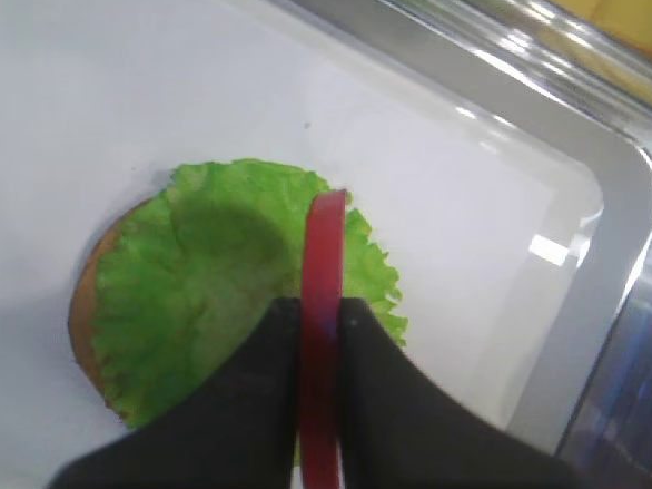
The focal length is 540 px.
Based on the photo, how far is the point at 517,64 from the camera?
0.212 m

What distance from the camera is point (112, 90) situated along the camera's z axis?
0.211 m

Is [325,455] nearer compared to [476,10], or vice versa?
[325,455]

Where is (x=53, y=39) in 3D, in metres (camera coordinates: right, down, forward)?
(-0.104, -0.078, 0.207)

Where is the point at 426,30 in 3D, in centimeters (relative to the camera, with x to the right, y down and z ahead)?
(4.0, -8.5, 21.4)

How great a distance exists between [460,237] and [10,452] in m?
0.198

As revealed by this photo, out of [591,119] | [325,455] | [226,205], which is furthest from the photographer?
[591,119]

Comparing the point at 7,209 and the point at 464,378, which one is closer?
the point at 7,209

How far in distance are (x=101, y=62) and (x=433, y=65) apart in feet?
0.441

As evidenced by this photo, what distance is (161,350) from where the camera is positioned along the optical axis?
196 millimetres

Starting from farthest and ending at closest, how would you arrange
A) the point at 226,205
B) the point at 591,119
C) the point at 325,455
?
1. the point at 591,119
2. the point at 226,205
3. the point at 325,455

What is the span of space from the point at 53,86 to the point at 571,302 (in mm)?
235

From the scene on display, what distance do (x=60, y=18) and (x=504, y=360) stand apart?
23.0 cm

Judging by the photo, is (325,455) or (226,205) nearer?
(325,455)

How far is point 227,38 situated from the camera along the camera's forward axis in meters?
0.220

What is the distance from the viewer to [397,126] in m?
0.233

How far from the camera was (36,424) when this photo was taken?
0.210 metres

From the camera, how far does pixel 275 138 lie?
0.223 m

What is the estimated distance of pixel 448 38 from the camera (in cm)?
21.3

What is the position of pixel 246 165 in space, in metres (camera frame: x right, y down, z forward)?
(-0.029, -0.029, 0.200)

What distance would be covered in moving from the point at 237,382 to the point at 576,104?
0.638ft

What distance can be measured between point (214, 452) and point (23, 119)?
0.191 m

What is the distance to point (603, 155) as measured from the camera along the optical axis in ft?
0.788
